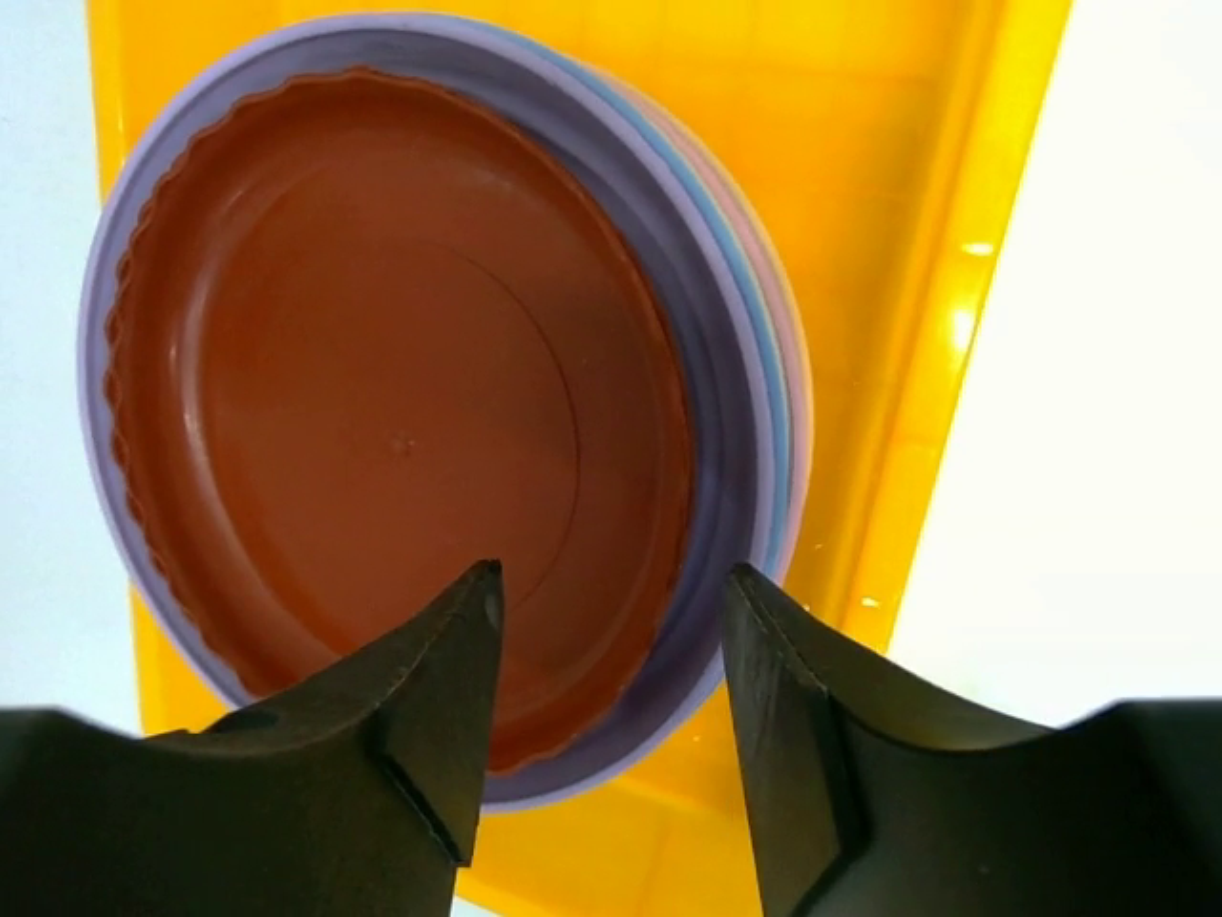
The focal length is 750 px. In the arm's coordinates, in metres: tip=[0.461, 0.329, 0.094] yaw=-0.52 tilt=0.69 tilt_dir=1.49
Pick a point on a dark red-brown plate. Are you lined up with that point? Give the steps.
Dark red-brown plate: at (384, 363)
Going straight down, the gripper lands at: (648, 538)
Error right in the picture ≈ -0.076 m
Error up in the picture ≈ 0.037 m
Picture right, in the arm's axes = (cos(yaw), sin(yaw)) = (cos(-0.52), sin(-0.52)) = (0.868, -0.497)
Picture up, in the arm's axes = (-sin(yaw), cos(yaw)) = (0.497, 0.868)
Move = error right × picture right + error up × picture up = -0.076 × (0.868, -0.497) + 0.037 × (0.497, 0.868) = (-0.048, 0.070) m
Goal = tip + move = (0.461, 0.329) + (-0.048, 0.070) = (0.413, 0.399) m
Length of the move = √((-0.048)² + 0.070²) = 0.085 m
Lined up (within 0.02 m)? 0.085 ≥ 0.02, so no
